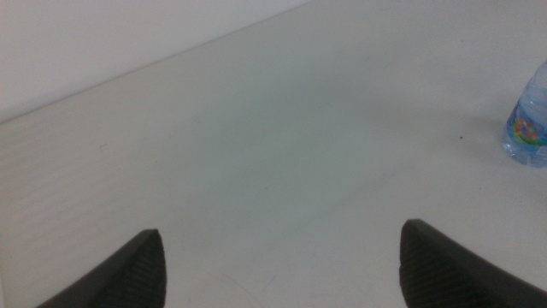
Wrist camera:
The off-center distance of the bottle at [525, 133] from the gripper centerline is 24.1 cm right.
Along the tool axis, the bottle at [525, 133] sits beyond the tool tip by 25.9 cm.
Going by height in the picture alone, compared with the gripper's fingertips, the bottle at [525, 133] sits higher.
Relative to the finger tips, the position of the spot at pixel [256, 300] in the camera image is lower.
